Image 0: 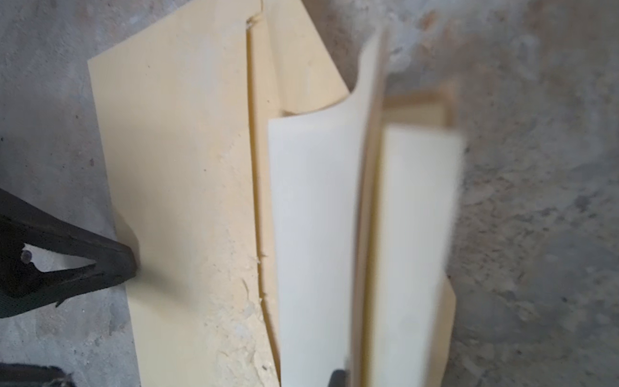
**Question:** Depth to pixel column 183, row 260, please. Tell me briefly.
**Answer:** Somewhere near 148 mm.

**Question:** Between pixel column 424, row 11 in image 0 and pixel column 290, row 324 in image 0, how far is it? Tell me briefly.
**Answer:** roughly 104 mm

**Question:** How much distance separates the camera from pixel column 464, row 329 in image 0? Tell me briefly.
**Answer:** Around 88 mm.

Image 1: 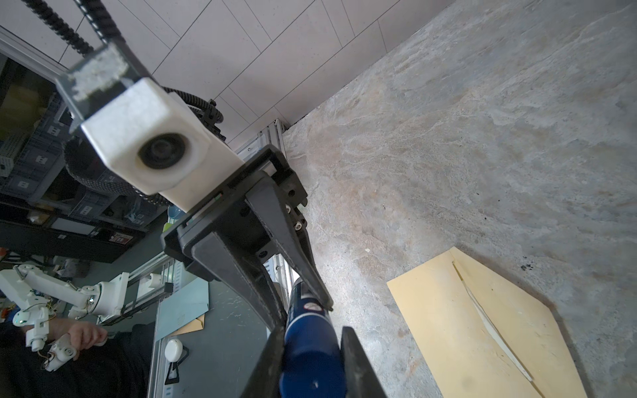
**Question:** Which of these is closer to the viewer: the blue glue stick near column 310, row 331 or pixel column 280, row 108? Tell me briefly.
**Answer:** The blue glue stick near column 310, row 331, it seems.

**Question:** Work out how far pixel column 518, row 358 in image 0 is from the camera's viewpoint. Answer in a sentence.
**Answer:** It's 81 mm away.

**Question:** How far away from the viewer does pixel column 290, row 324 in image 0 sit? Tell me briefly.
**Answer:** 117 mm or so.

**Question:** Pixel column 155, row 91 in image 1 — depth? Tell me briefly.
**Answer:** Somewhere near 81 mm.

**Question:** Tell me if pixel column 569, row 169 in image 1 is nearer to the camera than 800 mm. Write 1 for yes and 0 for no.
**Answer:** 1

